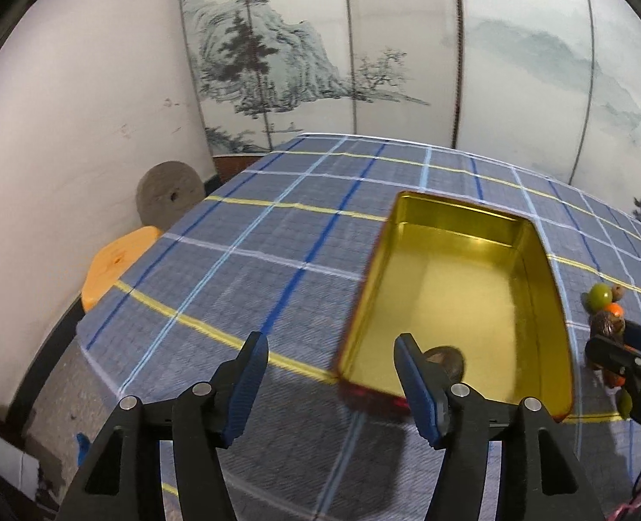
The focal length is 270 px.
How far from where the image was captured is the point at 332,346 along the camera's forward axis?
21.4cm

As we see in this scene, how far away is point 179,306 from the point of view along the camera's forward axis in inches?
10.19

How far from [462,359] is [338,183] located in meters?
0.34

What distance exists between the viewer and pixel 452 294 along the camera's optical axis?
239 mm

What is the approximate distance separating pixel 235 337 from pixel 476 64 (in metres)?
0.97

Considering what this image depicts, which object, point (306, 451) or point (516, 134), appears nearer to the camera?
point (306, 451)

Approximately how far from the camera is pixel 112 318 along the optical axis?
25.0 cm

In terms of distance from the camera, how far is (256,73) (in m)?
1.08

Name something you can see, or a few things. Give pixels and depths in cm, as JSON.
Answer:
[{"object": "gold tin tray", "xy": [543, 278], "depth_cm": 19.5}, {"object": "orange stool", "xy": [113, 265], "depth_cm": 60.0}, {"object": "painted folding screen", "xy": [414, 63], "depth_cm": 71.4}, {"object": "grey disc", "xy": [170, 194], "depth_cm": 135.7}]

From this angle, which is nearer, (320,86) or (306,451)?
(306,451)

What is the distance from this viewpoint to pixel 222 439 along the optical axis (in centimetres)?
5.8

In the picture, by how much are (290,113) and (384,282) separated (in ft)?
4.06

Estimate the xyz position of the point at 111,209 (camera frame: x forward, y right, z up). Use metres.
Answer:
(1.102, -1.152, 0.289)

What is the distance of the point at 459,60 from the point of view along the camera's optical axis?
1.917 ft

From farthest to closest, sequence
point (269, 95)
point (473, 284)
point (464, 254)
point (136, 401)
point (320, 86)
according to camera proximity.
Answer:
1. point (269, 95)
2. point (320, 86)
3. point (464, 254)
4. point (473, 284)
5. point (136, 401)

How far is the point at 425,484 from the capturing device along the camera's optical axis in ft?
0.39

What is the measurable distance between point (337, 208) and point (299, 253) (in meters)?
0.10

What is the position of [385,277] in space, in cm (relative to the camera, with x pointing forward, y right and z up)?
(26.3, 6.6, -1.7)
